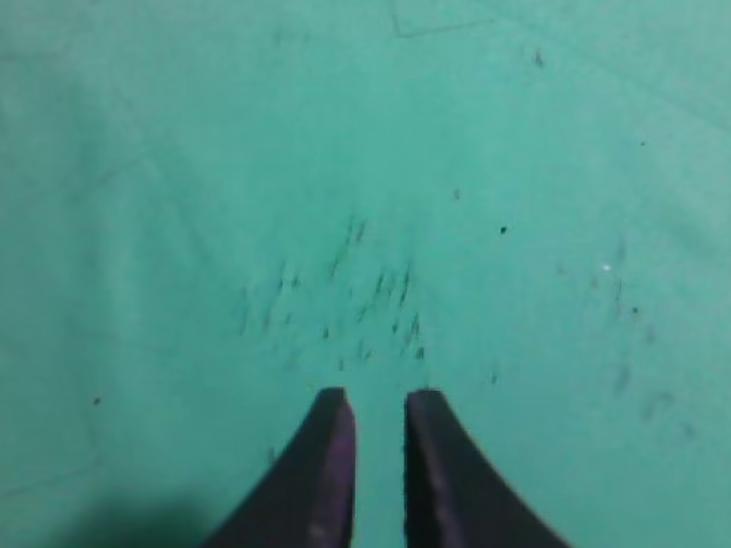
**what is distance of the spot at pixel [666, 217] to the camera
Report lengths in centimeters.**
Close to 21.7 cm.

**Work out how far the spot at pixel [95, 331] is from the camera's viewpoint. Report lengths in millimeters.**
Approximately 226 mm.

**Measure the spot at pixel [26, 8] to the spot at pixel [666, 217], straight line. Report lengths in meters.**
It's about 0.212 m.

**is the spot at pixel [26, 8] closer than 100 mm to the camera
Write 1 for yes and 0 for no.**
0

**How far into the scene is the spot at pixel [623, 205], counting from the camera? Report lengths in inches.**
It's 8.6 in away.

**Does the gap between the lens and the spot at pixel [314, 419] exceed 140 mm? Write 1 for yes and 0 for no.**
0

